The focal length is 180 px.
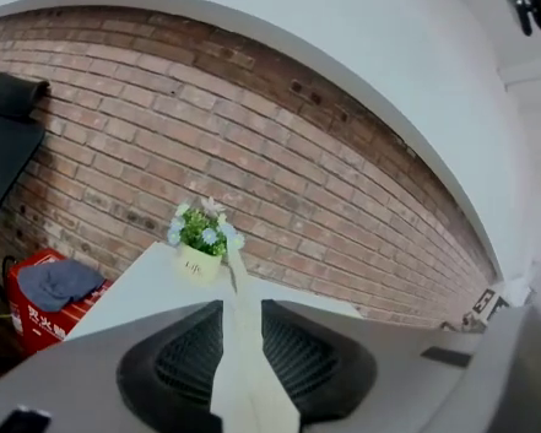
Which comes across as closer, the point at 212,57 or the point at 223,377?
the point at 223,377

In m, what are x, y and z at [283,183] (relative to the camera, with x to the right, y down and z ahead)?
(0.044, -0.105, 0.589)

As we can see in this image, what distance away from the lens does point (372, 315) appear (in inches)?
33.40

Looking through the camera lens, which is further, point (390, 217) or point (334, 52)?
point (390, 217)

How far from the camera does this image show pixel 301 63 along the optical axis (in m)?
0.524

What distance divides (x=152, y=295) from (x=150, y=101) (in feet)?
1.779

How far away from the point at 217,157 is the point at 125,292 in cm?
42.4

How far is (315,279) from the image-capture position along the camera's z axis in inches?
27.36

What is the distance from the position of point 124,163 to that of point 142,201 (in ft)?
0.439

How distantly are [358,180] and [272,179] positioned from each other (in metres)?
0.330

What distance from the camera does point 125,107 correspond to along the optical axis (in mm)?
409

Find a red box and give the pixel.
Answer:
[41, 324]

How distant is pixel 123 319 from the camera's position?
214mm

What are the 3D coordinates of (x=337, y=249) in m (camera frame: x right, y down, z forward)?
(0.256, 0.124, 0.695)

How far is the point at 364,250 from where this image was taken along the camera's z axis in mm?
735

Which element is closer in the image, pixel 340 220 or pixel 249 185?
pixel 249 185

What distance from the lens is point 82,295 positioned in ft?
1.102

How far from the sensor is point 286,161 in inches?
22.73
